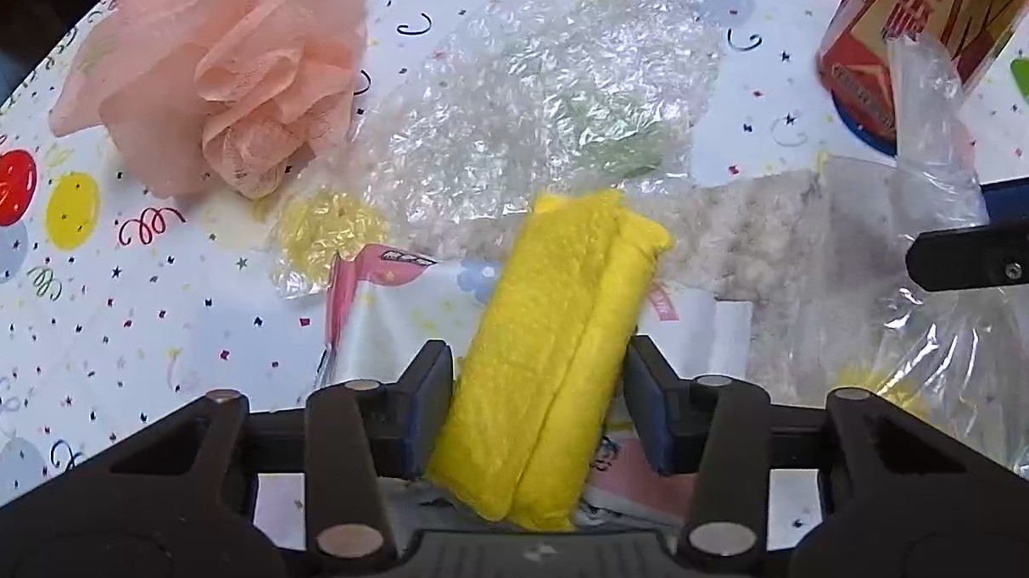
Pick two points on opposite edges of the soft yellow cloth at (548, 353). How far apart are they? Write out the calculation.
Real span: about 3.6 cm
Endpoints: (478, 329), (616, 378)
Span in the image = sqrt((616 - 478)^2 + (378 - 329)^2) = 146 px
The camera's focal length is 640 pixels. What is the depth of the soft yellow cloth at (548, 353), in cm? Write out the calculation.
Distance from the camera = focal length * real span / span in the image = 640 * 3.6 / 146 = 15.8 cm
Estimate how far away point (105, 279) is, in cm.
23.9
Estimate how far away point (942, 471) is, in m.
0.069
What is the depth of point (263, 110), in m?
0.222
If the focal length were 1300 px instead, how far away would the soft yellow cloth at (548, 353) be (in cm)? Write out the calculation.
Distance from the camera = focal length * real span / span in the image = 1300 * 3.6 / 146 = 32.1 cm
